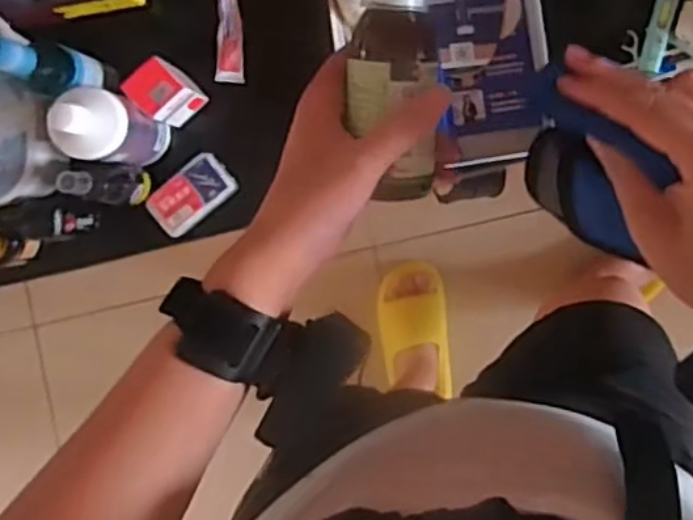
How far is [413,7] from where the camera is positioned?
0.382 meters

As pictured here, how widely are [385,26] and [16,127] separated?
1.431ft

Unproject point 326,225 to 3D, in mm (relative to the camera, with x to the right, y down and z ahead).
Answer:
(-8, -18, 388)

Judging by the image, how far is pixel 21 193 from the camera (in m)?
0.743

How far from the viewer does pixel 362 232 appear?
1305mm

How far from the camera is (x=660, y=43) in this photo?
2.346 feet

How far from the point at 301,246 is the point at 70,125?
346mm

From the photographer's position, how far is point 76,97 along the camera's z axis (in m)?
0.675

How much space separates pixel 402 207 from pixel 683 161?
981 mm

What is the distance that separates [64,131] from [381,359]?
0.753m

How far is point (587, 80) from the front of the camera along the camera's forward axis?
336 millimetres

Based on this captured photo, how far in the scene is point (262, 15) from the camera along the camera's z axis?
104.0cm

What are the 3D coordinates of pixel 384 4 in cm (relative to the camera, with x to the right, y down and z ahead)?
(2.0, -13.1, 37.8)

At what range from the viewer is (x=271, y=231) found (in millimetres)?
386

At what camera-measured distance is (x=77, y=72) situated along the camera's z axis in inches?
27.38

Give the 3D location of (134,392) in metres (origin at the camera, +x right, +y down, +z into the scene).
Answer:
(-0.094, 0.058, 0.385)

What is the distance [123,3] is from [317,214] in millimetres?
499
